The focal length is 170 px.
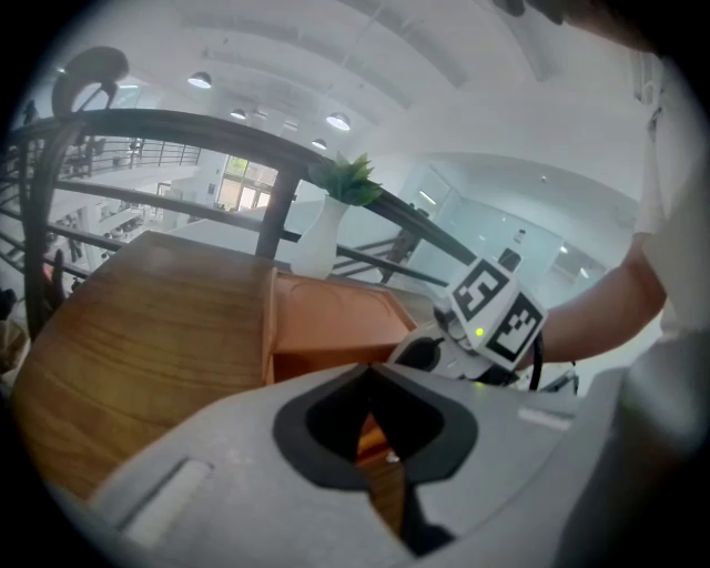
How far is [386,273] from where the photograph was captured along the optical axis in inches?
105.06

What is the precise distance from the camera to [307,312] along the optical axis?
21.7 cm

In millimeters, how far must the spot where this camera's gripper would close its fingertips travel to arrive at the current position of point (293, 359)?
106

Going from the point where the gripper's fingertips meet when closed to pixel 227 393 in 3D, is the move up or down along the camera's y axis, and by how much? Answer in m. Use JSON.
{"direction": "down", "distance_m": 0.072}

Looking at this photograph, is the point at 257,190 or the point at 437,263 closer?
the point at 437,263

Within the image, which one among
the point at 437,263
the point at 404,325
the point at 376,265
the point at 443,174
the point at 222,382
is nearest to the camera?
the point at 222,382

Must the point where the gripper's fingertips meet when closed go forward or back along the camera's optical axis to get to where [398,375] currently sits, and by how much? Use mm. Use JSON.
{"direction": "back", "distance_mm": 21}

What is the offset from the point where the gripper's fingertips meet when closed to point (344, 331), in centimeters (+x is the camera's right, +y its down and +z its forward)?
(-3.4, 1.4, 11.5)

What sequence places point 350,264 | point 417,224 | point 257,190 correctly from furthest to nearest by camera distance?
point 257,190, point 350,264, point 417,224

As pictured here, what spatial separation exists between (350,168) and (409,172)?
131.88 inches

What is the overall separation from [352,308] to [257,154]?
42.4cm

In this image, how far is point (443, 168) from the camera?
304.0cm

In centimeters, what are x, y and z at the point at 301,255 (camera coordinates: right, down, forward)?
(-13.7, -6.0, 35.5)

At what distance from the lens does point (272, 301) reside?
0.184 meters

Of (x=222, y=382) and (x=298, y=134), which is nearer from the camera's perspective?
(x=222, y=382)

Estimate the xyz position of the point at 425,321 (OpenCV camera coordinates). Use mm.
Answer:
(213, 132, 547)

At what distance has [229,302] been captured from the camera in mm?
237

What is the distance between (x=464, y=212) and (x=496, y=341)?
464.4 cm

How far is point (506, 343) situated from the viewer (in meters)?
0.105

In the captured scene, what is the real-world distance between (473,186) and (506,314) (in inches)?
187.10

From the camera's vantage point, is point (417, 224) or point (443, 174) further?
point (443, 174)

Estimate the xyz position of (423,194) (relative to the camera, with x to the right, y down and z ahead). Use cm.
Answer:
(136.9, -201.1, 344.6)

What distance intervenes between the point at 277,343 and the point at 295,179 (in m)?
0.411

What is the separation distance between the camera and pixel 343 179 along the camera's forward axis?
27.8cm

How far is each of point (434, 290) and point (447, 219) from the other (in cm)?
189.5

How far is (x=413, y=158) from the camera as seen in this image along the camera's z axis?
2.733 meters

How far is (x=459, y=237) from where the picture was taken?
3.666 m
